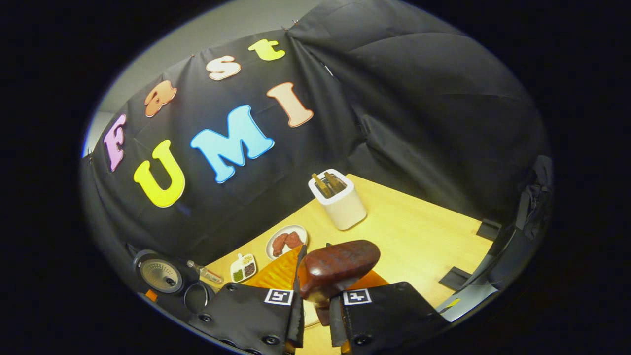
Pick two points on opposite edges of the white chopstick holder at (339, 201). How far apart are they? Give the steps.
Physical span ~ 12.1 cm
Opposite edges: (322, 207), (354, 186)
Span in pixels = sqrt((354 - 322)**2 + (207 - 186)**2) = 38 px
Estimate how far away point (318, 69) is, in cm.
73.5
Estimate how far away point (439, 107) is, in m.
0.449
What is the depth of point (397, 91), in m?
0.565
